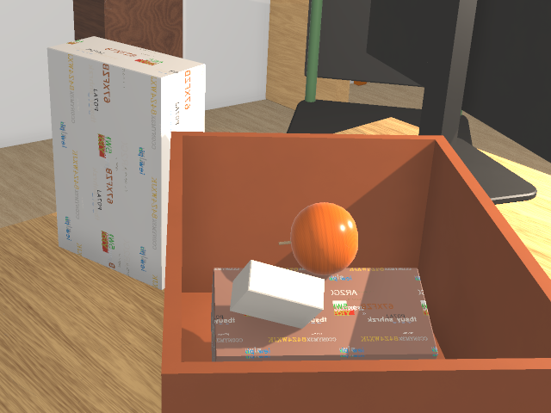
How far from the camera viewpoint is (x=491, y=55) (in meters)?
1.078

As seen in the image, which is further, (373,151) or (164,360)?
(373,151)

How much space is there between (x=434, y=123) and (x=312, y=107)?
3.711 feet

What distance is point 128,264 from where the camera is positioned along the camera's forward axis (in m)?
0.911

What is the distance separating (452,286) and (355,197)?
0.441 feet

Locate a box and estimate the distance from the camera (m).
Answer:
(277, 294), 0.664 m

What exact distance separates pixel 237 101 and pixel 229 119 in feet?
0.621

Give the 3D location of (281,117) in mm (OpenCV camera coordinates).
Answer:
(23, -360, 3592)

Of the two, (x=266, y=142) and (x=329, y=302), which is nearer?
(x=329, y=302)

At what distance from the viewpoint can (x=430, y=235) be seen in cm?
85.5

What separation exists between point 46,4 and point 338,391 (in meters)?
2.794

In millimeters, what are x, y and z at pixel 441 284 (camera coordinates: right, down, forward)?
(153, 72, 820)

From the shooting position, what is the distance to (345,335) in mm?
704

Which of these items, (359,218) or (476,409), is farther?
(359,218)

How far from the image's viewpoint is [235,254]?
875 millimetres

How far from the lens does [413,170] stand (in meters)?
0.855

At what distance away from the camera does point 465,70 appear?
1127mm

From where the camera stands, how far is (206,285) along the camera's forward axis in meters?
0.887
